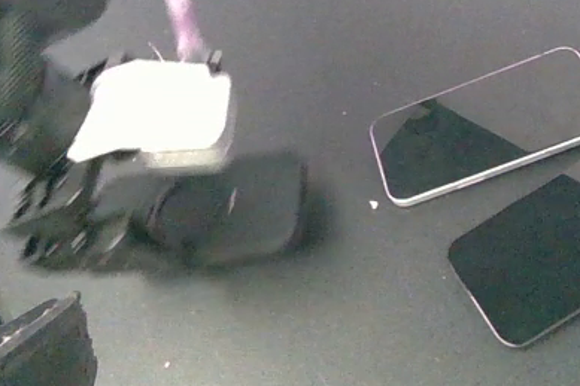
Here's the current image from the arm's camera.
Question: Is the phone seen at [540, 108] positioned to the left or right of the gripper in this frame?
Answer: right

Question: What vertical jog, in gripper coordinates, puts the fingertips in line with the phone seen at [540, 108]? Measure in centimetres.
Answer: down 8.0

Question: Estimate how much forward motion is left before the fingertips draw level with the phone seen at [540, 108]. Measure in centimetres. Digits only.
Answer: 26.7

